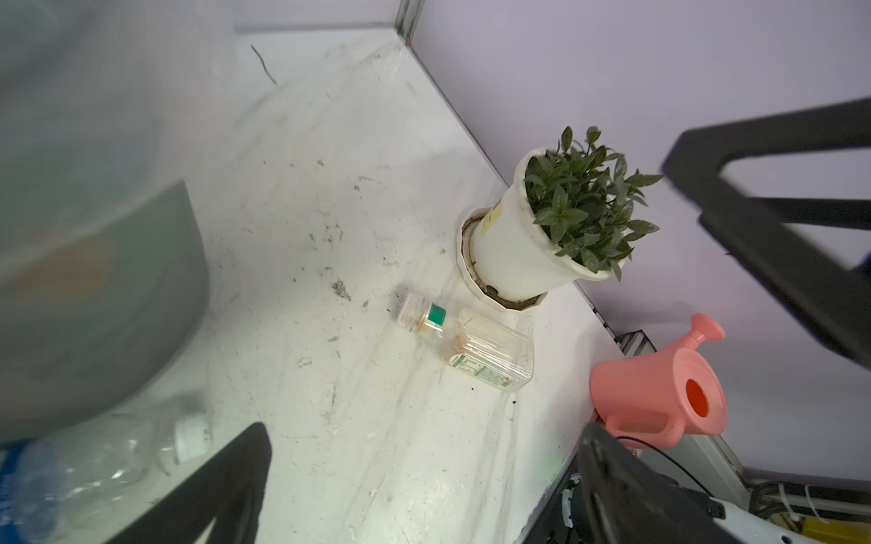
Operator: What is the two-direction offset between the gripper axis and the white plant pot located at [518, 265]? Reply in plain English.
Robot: It's 4.6 inches to the right and 3.1 inches down in the gripper's frame.
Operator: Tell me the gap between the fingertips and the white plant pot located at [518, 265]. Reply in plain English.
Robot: Around 12.1 inches, I'd say.
